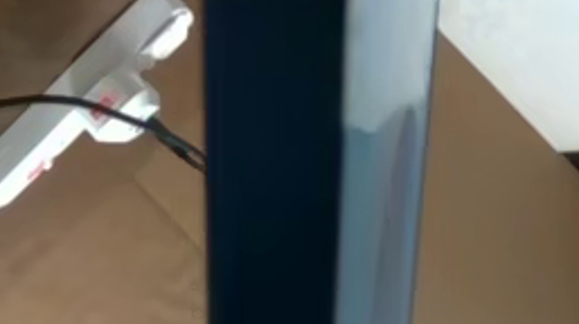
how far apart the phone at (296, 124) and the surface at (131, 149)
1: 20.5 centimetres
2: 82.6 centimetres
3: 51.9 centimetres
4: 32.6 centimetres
2
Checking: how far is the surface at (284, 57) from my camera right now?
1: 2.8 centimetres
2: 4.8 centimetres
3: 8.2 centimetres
2
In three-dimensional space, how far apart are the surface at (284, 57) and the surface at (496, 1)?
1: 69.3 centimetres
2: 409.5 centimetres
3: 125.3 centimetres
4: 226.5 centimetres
1
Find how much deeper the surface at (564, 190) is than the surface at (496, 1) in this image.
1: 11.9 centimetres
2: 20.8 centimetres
2
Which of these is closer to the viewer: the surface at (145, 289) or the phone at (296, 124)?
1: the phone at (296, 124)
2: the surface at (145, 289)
1
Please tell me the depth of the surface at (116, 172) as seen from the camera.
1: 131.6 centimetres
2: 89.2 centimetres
2
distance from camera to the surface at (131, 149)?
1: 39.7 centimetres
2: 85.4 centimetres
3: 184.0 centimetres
2
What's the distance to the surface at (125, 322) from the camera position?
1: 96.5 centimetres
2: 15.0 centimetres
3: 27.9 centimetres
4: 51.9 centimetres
1
